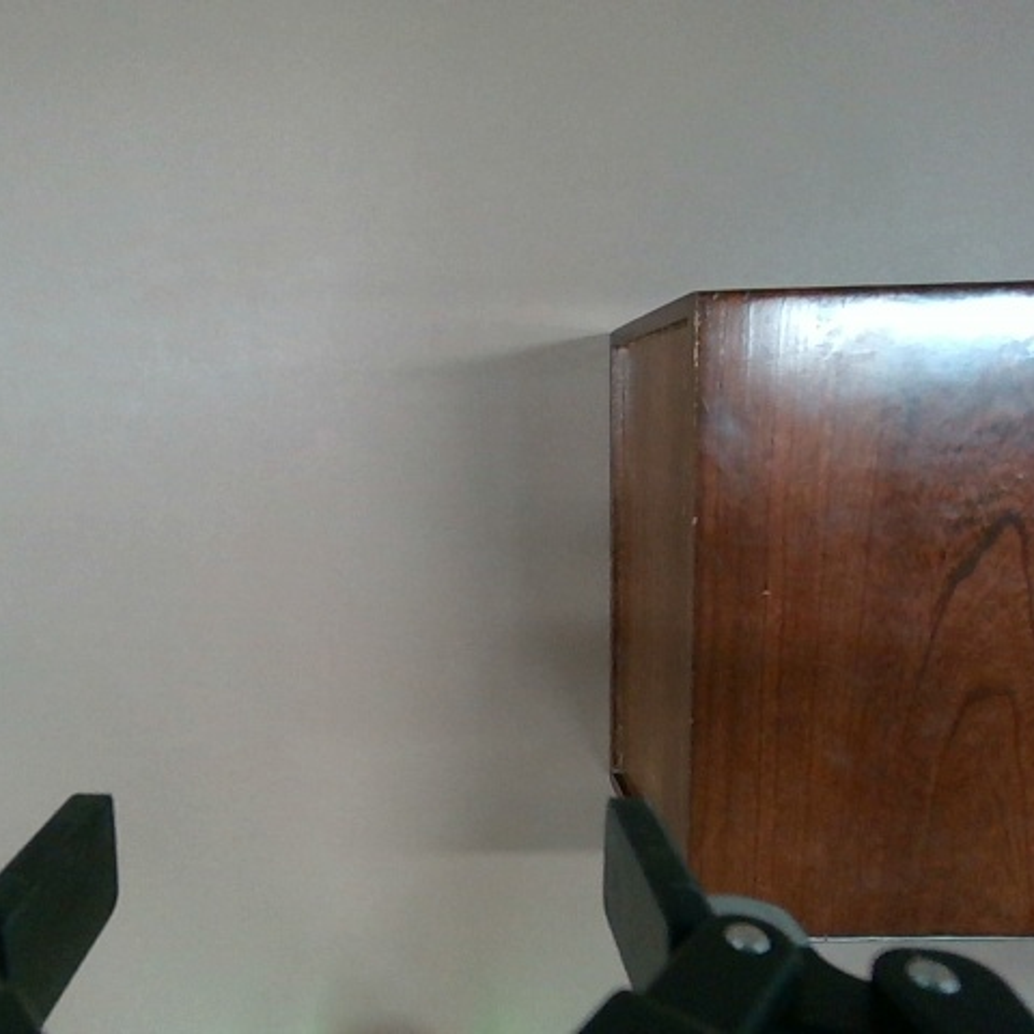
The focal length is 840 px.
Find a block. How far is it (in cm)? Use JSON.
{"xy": [851, 490], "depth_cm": 41.7}
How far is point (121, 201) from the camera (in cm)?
61.7
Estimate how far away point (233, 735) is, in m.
0.666
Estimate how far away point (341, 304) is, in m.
0.622
